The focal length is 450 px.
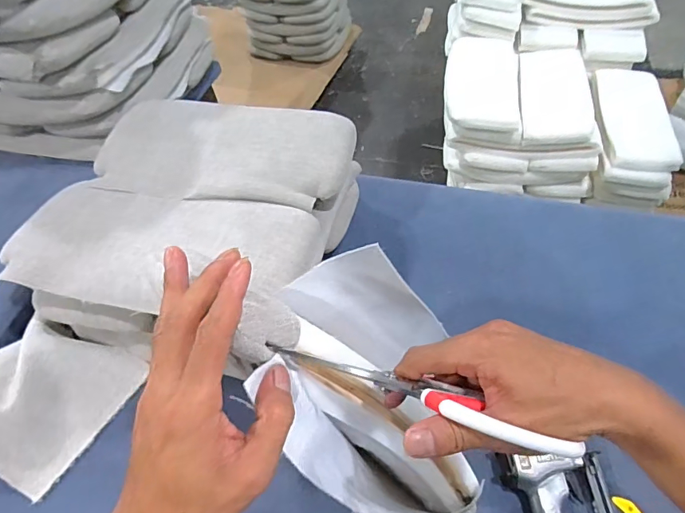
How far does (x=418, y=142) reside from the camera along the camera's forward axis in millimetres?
2092

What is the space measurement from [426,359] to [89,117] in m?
0.876

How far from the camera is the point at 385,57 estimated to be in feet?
7.996

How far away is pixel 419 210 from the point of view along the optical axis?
0.917m

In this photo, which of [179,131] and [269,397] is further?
[179,131]

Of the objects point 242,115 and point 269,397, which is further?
point 242,115

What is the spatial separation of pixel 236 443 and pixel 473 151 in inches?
51.92

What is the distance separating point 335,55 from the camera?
7.842ft

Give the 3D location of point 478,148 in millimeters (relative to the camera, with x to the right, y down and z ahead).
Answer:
(436, -343, 1384)

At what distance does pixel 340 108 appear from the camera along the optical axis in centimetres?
225.7

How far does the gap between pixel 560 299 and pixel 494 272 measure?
12.5cm

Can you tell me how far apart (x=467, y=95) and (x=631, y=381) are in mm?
1338

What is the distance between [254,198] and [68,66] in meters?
0.402

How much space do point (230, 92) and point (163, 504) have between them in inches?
86.73

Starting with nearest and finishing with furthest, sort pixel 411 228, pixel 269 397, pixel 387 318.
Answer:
pixel 269 397, pixel 387 318, pixel 411 228

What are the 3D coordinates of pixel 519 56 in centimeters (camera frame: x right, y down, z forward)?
(63.9, -72.1, 155.3)

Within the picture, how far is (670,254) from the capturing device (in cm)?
78.6

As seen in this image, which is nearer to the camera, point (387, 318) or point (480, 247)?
point (387, 318)

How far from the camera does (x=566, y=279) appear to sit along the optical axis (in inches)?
30.72

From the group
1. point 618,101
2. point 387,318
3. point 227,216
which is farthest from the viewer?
point 618,101

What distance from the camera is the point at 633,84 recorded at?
135.5 cm

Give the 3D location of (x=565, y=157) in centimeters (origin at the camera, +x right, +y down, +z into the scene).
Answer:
(69.3, -30.7, 132.3)

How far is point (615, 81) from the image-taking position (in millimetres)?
1399
